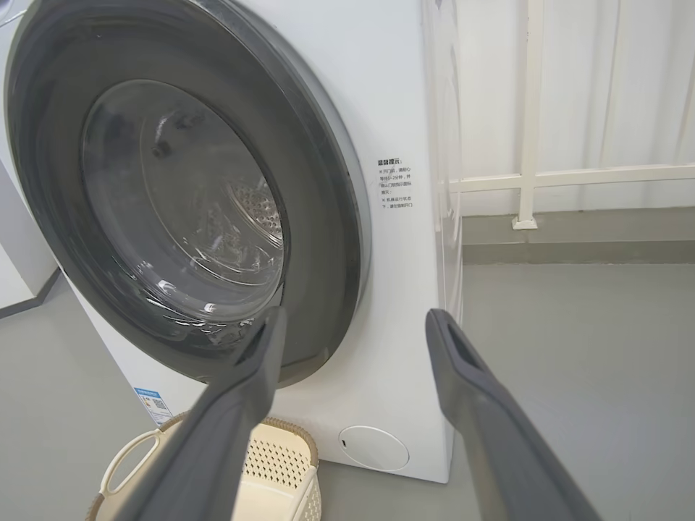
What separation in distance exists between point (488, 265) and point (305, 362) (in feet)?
2.706

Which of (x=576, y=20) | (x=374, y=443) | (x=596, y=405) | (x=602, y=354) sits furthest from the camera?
(x=576, y=20)

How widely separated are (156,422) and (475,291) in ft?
2.665

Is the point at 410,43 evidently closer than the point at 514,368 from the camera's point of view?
Yes

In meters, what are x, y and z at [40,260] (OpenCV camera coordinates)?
(-1.274, -0.001, 1.430)

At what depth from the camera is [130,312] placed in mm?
496

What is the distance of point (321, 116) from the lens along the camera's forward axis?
0.929 ft

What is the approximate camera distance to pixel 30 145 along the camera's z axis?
40.5 cm

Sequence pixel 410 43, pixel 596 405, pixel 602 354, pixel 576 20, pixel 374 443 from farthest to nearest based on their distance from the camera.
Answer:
pixel 576 20, pixel 602 354, pixel 596 405, pixel 374 443, pixel 410 43

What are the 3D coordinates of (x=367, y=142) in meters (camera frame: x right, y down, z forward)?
(0.018, -0.103, 0.309)

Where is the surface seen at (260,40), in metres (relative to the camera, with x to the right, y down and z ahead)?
(-0.067, -0.170, 0.270)

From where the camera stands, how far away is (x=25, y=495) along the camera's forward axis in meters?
0.613

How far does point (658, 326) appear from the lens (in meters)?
0.737

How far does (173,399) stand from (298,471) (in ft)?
0.865

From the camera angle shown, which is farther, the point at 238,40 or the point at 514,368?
the point at 514,368

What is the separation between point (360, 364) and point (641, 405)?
505 mm

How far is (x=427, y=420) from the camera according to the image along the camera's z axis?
442mm

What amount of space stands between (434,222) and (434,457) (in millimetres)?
332

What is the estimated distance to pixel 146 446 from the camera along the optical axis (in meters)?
0.526

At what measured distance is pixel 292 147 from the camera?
0.979 feet

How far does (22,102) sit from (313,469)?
0.533 m

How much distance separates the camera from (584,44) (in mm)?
864

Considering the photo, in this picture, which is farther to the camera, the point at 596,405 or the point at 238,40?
the point at 596,405
